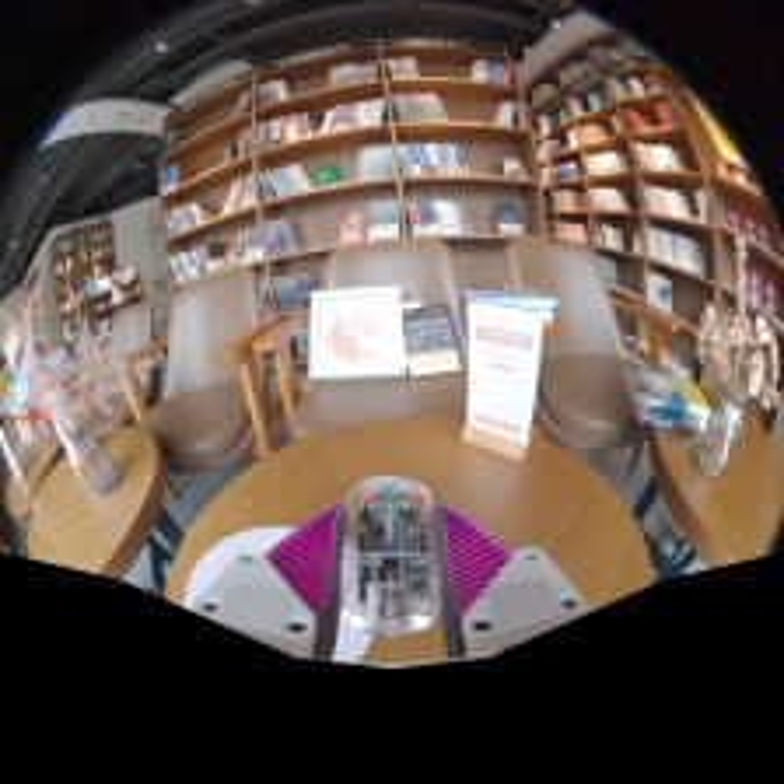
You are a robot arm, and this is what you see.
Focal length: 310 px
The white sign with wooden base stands 20.7 cm high.
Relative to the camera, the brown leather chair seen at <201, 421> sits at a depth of 80.5 cm.
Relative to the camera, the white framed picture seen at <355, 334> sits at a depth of 96.9 cm.
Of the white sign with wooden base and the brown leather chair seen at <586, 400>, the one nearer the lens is the white sign with wooden base.
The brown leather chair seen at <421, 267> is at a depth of 98.5 cm.
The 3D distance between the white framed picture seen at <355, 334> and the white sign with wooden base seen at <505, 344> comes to 65.3 cm.
